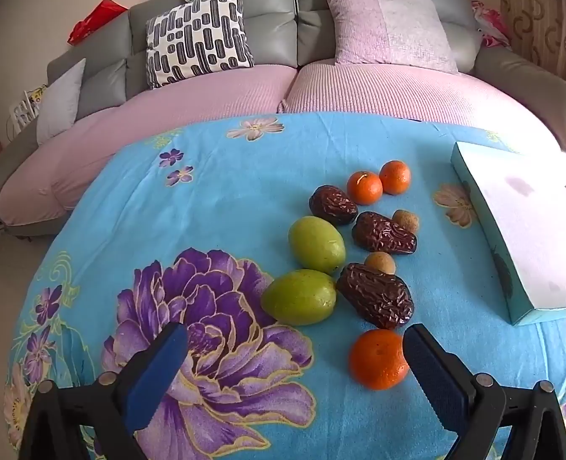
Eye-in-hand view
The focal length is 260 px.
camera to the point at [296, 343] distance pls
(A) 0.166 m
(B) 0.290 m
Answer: (A)
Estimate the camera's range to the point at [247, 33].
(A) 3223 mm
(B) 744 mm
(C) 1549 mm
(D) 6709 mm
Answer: (B)
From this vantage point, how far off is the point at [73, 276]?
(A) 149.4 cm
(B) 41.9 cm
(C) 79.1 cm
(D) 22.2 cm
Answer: (D)
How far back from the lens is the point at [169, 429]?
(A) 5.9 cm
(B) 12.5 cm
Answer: (B)
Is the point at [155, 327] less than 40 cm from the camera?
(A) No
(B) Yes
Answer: (B)
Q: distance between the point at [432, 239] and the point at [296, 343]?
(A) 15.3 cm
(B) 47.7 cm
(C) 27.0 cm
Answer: (A)
